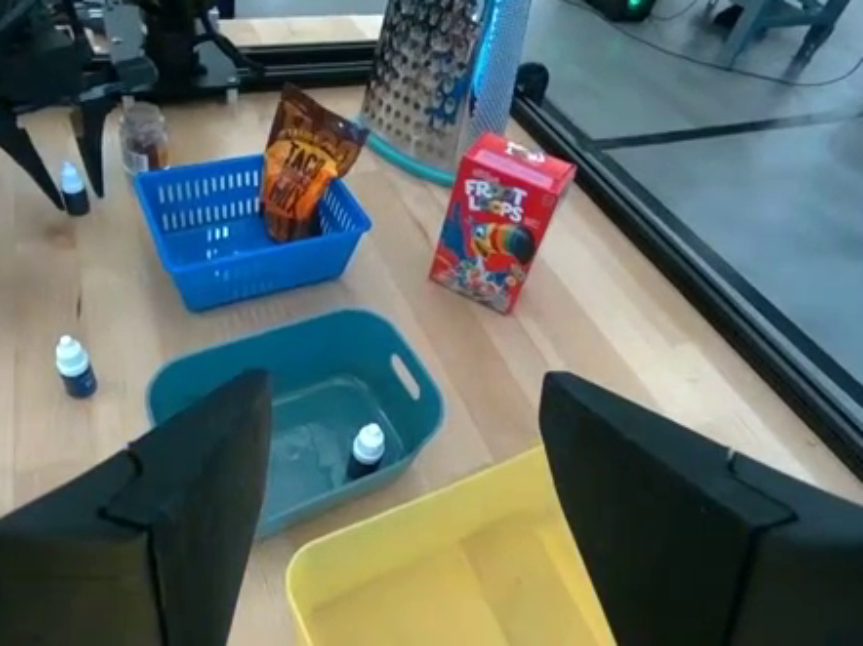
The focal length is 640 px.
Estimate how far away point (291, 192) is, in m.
0.50
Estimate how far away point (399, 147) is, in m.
0.63
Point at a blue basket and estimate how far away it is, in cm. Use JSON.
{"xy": [229, 266], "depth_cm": 43.3}
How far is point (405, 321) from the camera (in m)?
0.48
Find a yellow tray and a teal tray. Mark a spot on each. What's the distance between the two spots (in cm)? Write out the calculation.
Yellow tray: at (455, 570), depth: about 35.4 cm
Teal tray: at (332, 356), depth: about 42.1 cm
Offset across the image: about 13.4 cm
Depth offset = 42.1 - 35.4 = 6.7 cm
Straight-line distance = sqrt(offset across the image^2 + depth offset^2) = sqrt(13.4^2 + 6.7^2) = 15.0 cm
